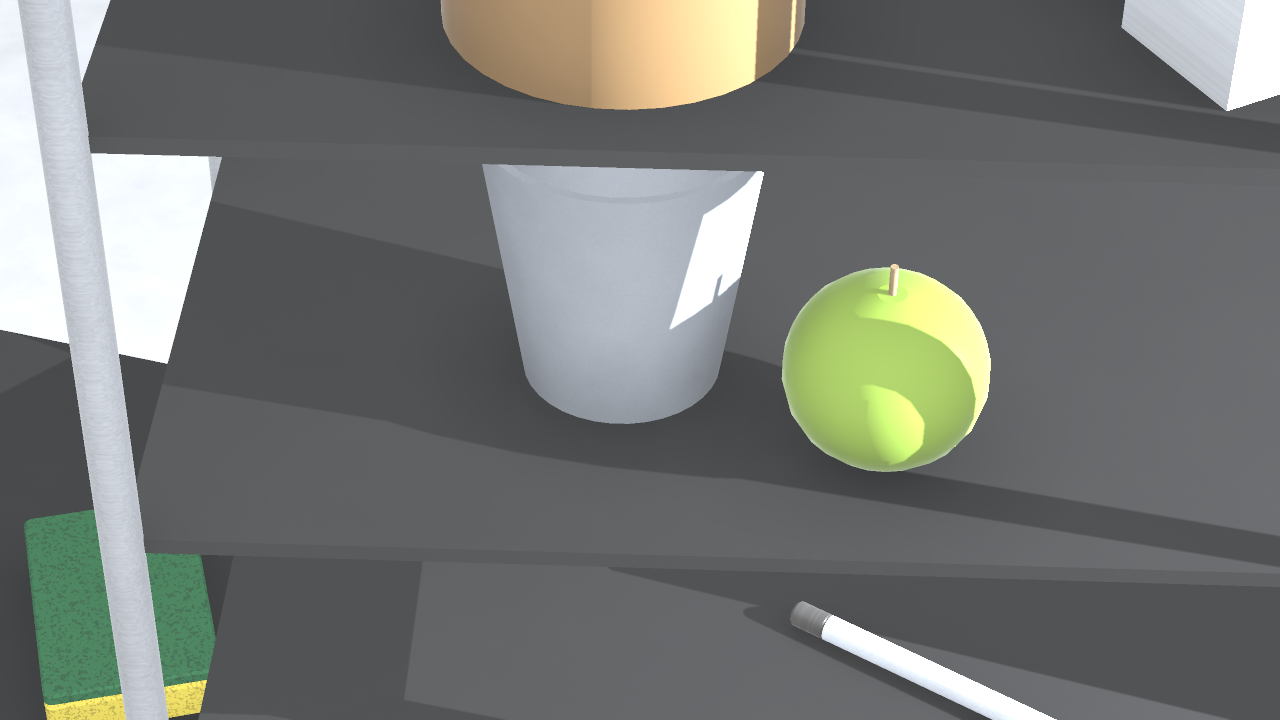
The camera's distance to point <1038, 586> comes out to 40.5 inches.
The distance between the lens and point <656, 176> is 35.2 inches.
Comparing point <659, 289> with point <104, 709>, the object at greater depth is point <104, 709>.
Of the two, point <958, 428> and point <187, 567>, the farther is point <187, 567>.
